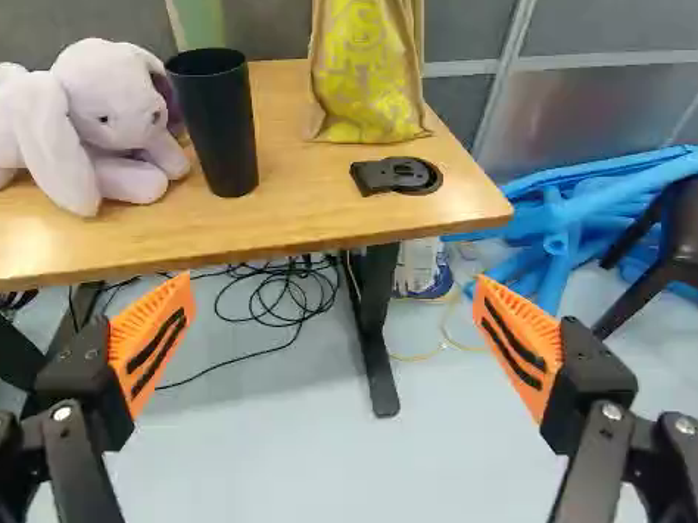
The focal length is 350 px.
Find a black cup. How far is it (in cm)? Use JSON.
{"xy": [214, 124], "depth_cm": 38.5}
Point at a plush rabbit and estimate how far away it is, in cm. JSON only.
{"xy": [77, 133], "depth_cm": 38.5}
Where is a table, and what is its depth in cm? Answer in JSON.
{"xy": [268, 199], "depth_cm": 46.9}
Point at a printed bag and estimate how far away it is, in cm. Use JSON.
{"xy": [367, 22], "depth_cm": 42.6}
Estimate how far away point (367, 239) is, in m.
0.427
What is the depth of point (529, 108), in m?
1.131
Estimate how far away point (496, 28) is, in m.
0.941
